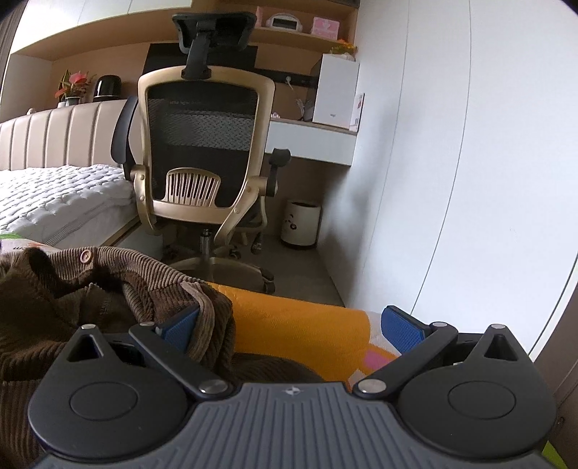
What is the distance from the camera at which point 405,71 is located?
77.4 centimetres

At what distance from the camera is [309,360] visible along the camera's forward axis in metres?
0.19

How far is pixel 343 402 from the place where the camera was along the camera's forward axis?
51mm

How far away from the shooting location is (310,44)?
51.72 inches

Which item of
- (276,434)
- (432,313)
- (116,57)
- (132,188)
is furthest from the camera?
(116,57)

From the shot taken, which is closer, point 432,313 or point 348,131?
point 432,313

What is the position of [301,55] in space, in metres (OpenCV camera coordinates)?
(0.052, -1.227, 1.398)

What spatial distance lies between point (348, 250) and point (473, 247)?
71.8cm

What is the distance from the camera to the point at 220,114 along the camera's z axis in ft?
2.40

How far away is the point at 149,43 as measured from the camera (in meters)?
1.14

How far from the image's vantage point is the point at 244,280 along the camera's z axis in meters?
1.21

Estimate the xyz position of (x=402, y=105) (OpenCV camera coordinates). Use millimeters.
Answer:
(393, -513, 814)

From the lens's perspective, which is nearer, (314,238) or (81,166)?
(81,166)

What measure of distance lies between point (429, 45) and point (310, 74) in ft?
3.27

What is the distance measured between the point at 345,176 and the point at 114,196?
1.04m

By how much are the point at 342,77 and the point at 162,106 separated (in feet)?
3.04

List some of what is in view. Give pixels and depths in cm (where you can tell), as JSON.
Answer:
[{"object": "desk", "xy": [311, 139], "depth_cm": 117.5}, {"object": "waste bin", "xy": [301, 224], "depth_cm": 162.5}, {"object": "orange patterned mat", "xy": [300, 321], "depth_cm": 23.2}, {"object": "garment", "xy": [108, 299]}]

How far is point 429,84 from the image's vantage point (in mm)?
660
